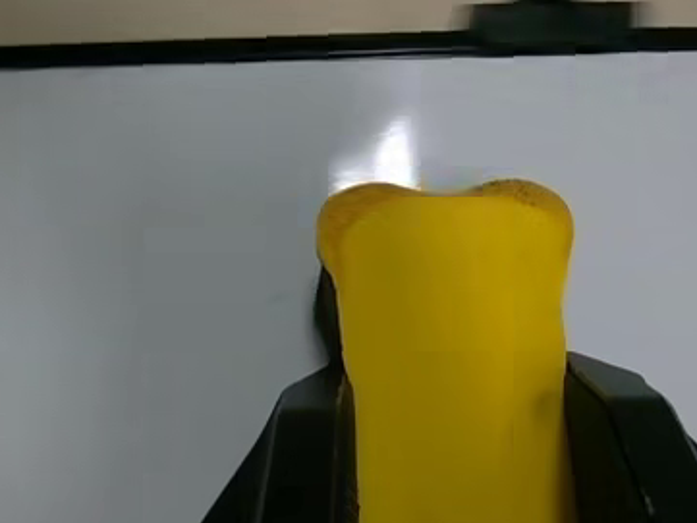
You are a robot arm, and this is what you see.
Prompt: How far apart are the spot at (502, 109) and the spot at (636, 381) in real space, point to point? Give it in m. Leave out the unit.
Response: 0.065

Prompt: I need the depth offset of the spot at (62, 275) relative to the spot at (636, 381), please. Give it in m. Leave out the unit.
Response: 0.035

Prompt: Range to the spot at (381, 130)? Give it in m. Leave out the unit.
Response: 0.134

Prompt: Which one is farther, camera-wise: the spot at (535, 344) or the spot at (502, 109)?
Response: spot at (502, 109)

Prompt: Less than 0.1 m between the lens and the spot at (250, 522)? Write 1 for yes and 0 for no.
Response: 1

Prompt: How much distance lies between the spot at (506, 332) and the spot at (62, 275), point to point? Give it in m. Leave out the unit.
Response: 0.070

